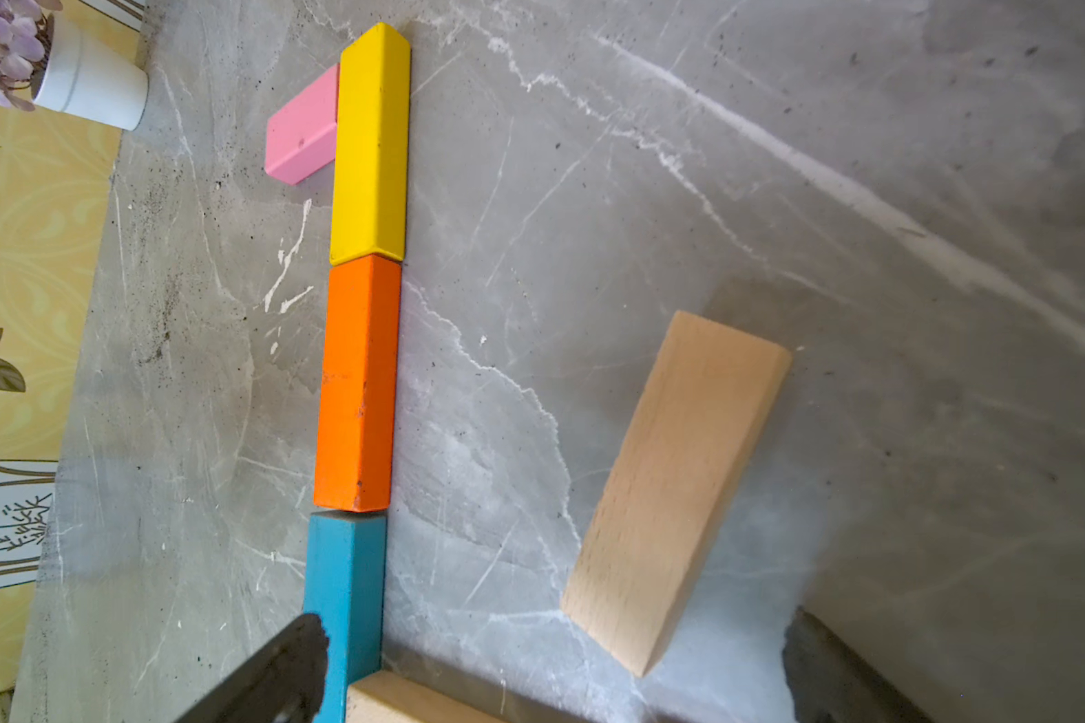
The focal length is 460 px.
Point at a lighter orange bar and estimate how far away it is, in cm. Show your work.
Location: (358, 394)
Endpoints: (351, 510), (364, 256)
Span in the image = √((364 - 351)² + (510 - 256)²) = 254 px
True span ≈ 9.0 cm
Depth = focal length × true span / span in the image = 460 × 9.0 / 254 = 16.3 cm
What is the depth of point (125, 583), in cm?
31.9
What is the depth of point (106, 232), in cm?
44.0
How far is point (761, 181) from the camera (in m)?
0.118
